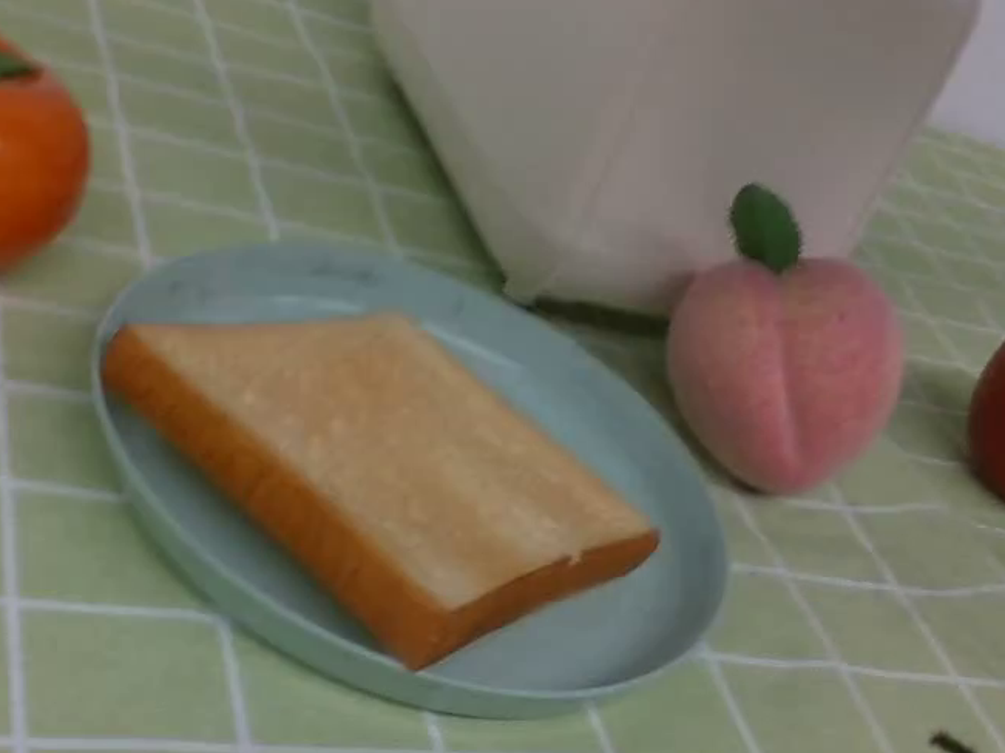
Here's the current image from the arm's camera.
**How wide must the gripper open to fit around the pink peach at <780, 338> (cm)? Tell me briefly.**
The pink peach at <780, 338> has a width of 7.4cm.

